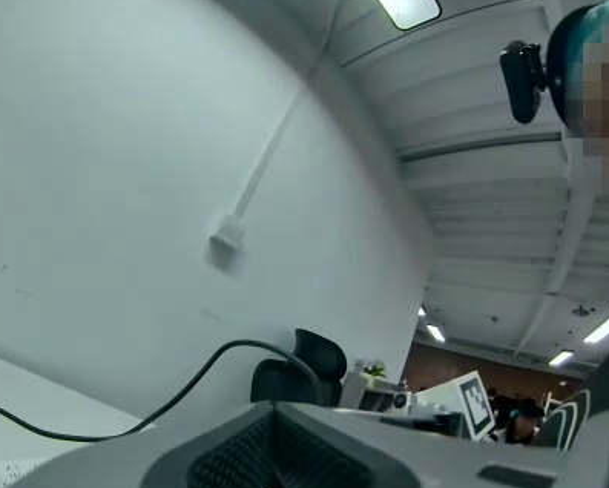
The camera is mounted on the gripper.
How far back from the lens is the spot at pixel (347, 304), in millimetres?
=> approx. 1201mm
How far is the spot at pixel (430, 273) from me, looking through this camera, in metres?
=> approx. 3.084m
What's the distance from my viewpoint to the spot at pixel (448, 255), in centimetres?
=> approx. 257.9cm
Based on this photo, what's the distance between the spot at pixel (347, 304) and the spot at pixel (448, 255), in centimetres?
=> approx. 203.5cm
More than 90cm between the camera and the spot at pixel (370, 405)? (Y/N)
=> Y
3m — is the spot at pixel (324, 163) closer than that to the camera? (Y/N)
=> Y
